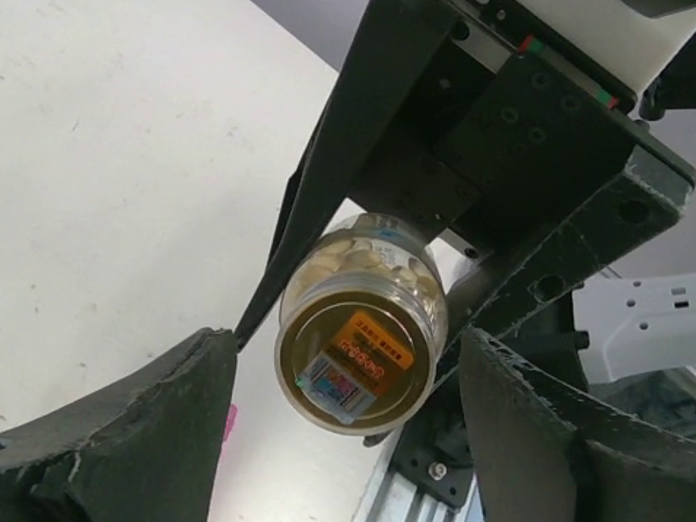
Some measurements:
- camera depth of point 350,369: 0.14 m
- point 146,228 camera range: 0.44 m
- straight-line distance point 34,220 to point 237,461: 0.22 m
